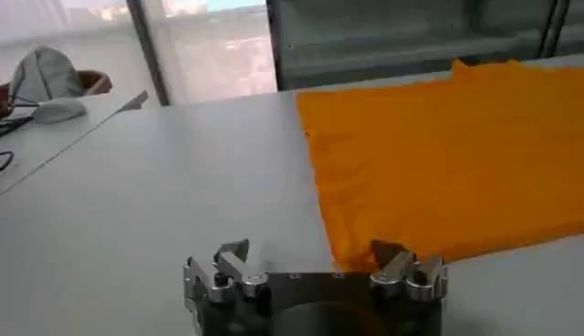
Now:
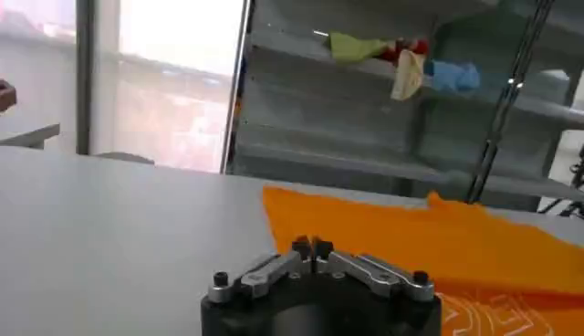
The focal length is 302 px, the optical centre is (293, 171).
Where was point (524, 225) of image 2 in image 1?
[561, 70]
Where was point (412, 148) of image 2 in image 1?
[471, 21]
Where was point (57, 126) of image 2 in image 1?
[145, 92]
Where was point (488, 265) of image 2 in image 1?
[488, 110]
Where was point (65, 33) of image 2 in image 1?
[119, 12]
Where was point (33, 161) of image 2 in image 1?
[141, 116]
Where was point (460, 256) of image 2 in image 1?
[463, 108]
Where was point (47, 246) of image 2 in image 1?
[167, 154]
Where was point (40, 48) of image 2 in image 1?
[110, 34]
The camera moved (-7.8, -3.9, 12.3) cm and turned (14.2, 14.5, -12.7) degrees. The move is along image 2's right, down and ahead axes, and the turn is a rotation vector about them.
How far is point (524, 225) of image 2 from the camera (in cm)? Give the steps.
Same point in image 1: (561, 70)
Lens distortion: small
Corrected for the turn = (561, 70) rotated by (-14.2, -14.5, 12.7) degrees = (448, 199)
Shift in x = 448 − 524 = -76 px
Pixels from centre = 448 − 293 = 155 px
Depth = (focal length × move right − pixels from centre × move ahead) / shift = (302 × (-7.8) − 155 × 12.3) / (-76) = (-2355.6 − 1906.5) / (-76) = -4262.1 / (-76) = 56.1 cm
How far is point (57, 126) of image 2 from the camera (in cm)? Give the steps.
Same point in image 1: (145, 92)
Lens distortion: small
Corrected for the turn = (145, 92) rotated by (-14.2, -14.5, 12.7) degrees = (63, 119)
Shift in y = 119 − 126 = -7 px, too small to triangulate
Estimated depth ≈ 59.5 cm
